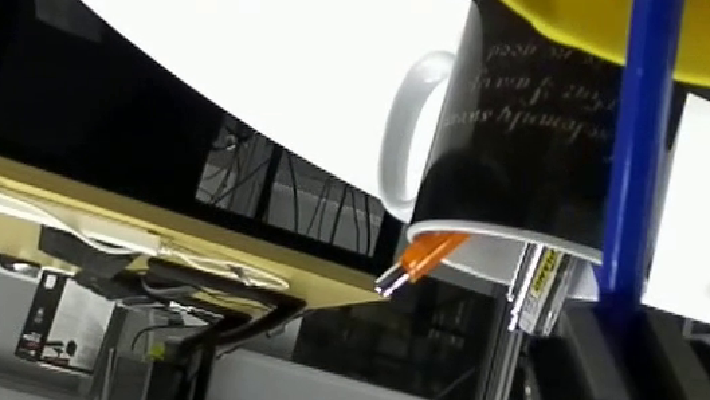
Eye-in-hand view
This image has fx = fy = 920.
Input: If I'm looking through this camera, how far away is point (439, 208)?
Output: About 0.306 m
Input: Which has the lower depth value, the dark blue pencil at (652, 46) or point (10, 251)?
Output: The dark blue pencil at (652, 46)
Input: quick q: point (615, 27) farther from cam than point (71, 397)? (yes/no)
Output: No
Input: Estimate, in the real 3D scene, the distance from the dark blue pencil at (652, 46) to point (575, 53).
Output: About 0.160 m
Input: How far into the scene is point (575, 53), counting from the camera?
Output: About 0.298 m
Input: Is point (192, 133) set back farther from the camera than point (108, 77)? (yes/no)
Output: Yes
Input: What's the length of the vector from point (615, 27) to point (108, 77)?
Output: About 1.473 m
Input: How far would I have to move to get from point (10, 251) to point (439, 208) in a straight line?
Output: About 2.042 m
